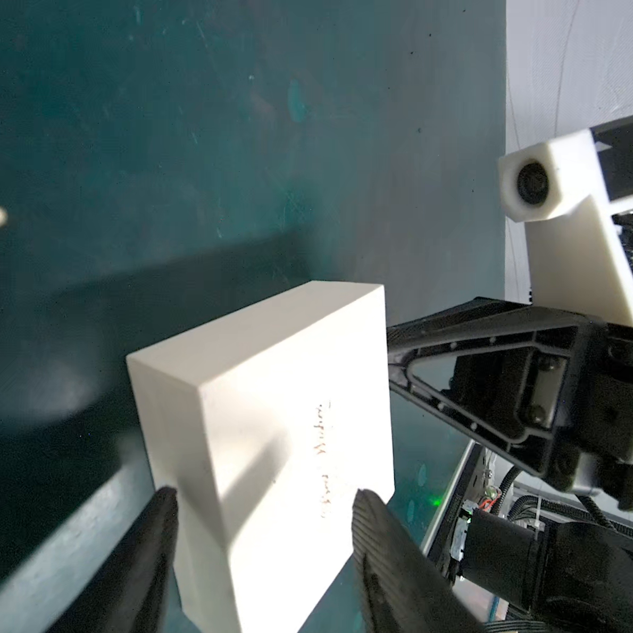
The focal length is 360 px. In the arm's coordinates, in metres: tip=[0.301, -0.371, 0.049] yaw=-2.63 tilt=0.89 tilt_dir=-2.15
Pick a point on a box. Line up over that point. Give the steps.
Box: pixel (259, 409)
Going straight down, the gripper lands at: (263, 508)
Gap right in the picture ≈ -0.001 m
Gap up in the picture ≈ 0.026 m
Picture right, in the arm's axes = (cos(yaw), sin(yaw)) = (cos(-2.63), sin(-2.63)) = (-0.872, -0.490)
Picture up, in the arm's axes = (-sin(yaw), cos(yaw)) = (0.490, -0.872)
Move = gap right * picture right + gap up * picture up = -0.001 * (-0.872, -0.490) + 0.026 * (0.490, -0.872) = (0.014, -0.022) m
Target = tip + move = (0.301, -0.371) + (0.014, -0.022) = (0.315, -0.393) m
Distance to move = sqrt(0.014^2 + (-0.022)^2) = 0.026 m
Lined up already (within 0.02 m)? 0.026 >= 0.02, so no
